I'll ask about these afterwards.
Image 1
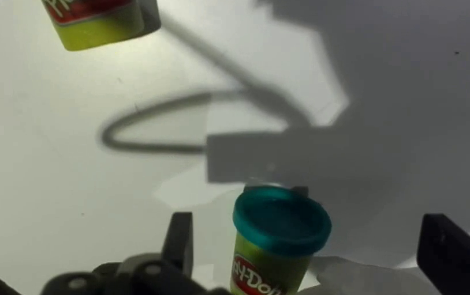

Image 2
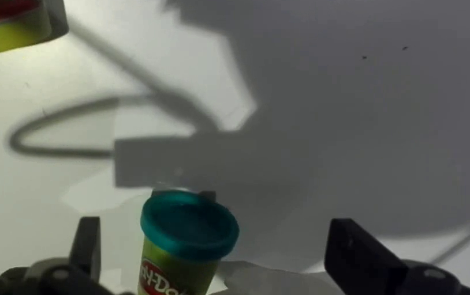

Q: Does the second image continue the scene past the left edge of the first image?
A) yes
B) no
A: B
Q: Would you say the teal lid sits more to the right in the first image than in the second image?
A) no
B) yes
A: B
